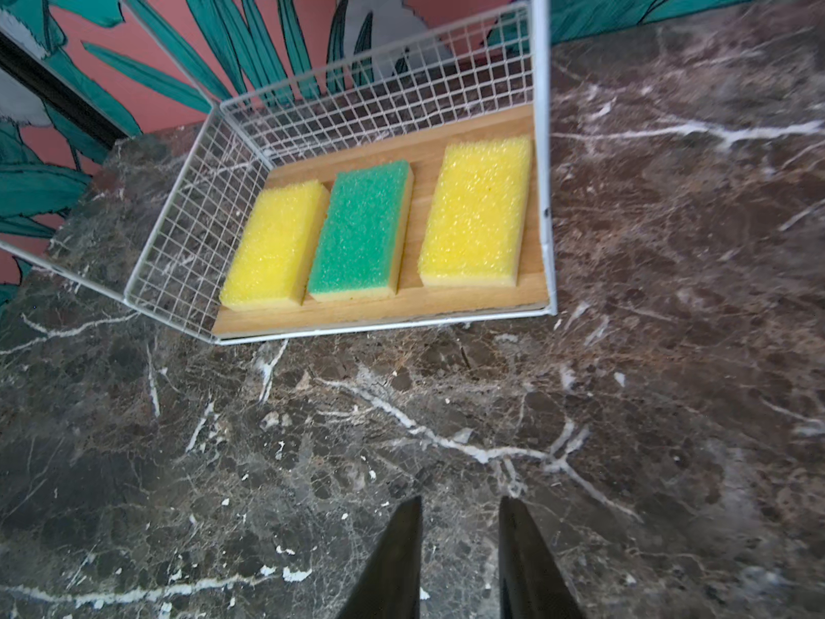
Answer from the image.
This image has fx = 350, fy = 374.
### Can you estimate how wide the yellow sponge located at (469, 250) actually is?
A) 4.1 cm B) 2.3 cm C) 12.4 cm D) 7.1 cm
D)

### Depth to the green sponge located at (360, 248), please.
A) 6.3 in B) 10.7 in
B)

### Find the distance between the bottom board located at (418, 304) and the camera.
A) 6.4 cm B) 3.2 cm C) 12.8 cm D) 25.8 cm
D)

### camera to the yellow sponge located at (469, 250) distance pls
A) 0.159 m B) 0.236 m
B)

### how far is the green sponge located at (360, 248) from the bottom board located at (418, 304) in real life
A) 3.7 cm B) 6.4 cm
B)

